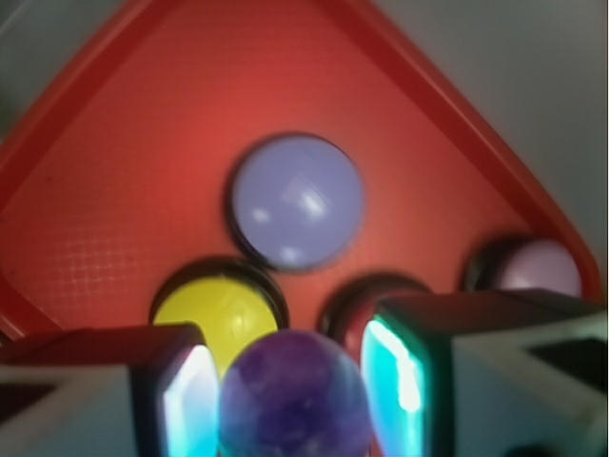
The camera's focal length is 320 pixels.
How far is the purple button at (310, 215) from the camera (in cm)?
17.5
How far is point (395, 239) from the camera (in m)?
0.20
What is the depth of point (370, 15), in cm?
18.3
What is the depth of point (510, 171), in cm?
20.3
